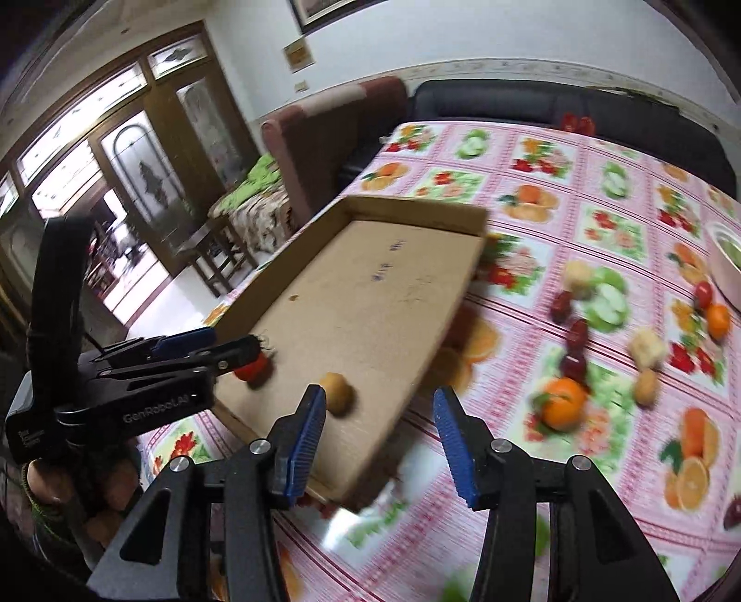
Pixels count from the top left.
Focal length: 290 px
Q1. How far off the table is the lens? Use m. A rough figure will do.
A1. 0.19m

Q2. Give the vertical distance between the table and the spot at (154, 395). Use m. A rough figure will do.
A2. 0.13m

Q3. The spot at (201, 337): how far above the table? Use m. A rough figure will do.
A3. 0.08m

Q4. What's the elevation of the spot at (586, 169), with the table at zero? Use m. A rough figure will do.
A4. 0.04m

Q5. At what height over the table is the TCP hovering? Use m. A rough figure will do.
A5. 0.08m

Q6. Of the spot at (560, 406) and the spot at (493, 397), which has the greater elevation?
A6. the spot at (560, 406)

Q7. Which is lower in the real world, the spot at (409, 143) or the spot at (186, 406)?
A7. the spot at (409, 143)

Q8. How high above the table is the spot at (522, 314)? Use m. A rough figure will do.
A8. 0.00m

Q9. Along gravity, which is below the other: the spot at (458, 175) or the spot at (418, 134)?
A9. the spot at (458, 175)

